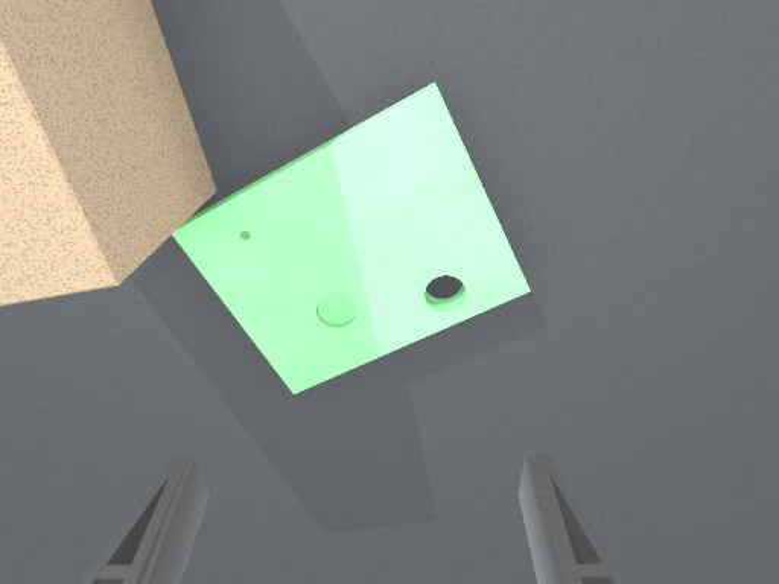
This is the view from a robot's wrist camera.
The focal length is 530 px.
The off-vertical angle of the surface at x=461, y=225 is 90 degrees.
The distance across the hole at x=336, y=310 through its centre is 0.02 metres.
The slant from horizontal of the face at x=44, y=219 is 0 degrees.
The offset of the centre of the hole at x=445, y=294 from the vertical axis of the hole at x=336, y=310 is 0.06 metres.
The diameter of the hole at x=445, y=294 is 0.02 metres.
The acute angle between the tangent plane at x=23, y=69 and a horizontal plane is 89 degrees.
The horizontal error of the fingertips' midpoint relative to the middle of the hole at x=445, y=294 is 0.04 metres.
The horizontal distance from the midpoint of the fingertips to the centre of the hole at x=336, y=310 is 0.04 metres.
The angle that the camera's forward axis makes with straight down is 27 degrees.
